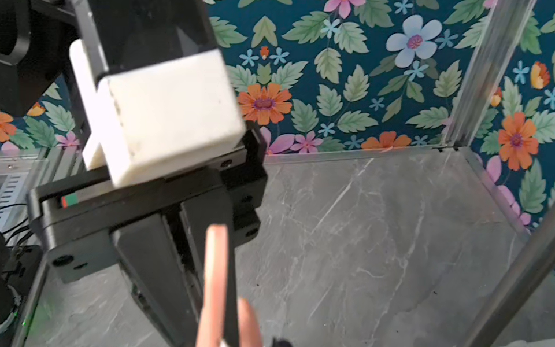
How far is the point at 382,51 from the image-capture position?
0.683 meters

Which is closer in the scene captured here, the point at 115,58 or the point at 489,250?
the point at 115,58

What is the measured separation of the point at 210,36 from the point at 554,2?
0.662 metres

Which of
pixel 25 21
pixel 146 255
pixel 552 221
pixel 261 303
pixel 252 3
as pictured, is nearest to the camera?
pixel 146 255

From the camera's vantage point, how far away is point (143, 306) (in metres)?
0.158

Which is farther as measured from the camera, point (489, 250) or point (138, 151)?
point (489, 250)

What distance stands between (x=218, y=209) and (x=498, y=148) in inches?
27.49

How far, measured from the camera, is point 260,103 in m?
0.726

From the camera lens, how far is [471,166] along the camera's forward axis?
0.754 meters

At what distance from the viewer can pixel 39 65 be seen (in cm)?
18.5

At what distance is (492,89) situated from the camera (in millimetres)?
722

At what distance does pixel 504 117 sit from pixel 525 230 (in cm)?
17.3

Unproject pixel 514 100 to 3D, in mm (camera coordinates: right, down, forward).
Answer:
(370, -112, 679)

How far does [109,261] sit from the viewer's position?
157mm

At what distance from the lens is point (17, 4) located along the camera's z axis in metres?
0.166

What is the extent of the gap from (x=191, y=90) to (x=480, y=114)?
2.544 feet

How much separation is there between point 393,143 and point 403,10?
0.875 feet

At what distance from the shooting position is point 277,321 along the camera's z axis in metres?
0.530

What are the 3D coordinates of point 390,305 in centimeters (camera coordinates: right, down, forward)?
(14.3, 16.1, 55.8)

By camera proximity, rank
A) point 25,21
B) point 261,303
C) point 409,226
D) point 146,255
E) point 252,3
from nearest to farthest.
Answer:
1. point 146,255
2. point 25,21
3. point 261,303
4. point 252,3
5. point 409,226

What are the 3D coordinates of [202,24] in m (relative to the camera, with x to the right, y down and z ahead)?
(-0.018, -0.032, 0.087)

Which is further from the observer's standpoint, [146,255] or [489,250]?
[489,250]

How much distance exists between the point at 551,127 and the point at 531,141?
4.2 cm
